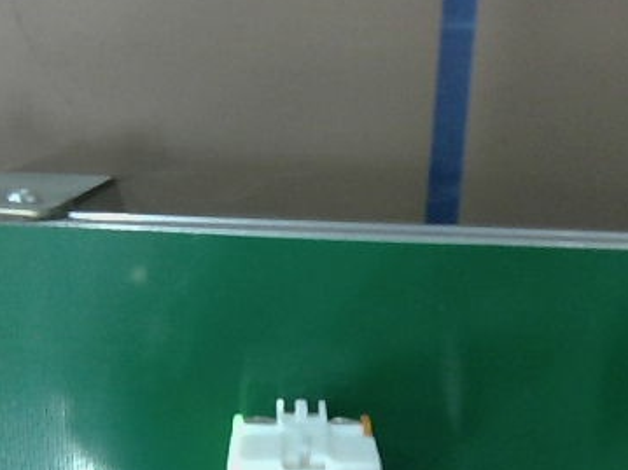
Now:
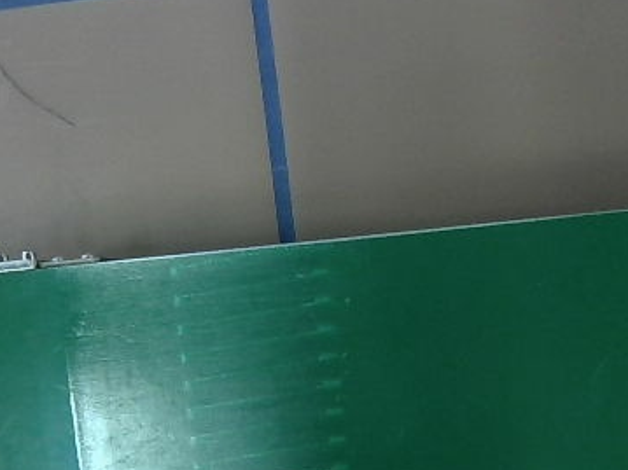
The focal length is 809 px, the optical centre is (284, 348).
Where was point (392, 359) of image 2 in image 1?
out of view
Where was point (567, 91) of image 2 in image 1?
out of view
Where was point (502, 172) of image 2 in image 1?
out of view
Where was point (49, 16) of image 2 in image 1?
out of view
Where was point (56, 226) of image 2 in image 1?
out of view
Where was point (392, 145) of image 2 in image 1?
out of view
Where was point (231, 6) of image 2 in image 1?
out of view
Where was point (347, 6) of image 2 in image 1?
out of view
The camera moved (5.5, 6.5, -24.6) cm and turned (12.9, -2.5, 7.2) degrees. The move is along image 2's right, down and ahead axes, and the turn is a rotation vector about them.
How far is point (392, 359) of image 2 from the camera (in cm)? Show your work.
Match in image 1: out of view, so can't triangulate
Depth ≈ 43.3 cm
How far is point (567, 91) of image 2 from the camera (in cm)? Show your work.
Match in image 1: out of view, so can't triangulate
Depth ≈ 48.3 cm
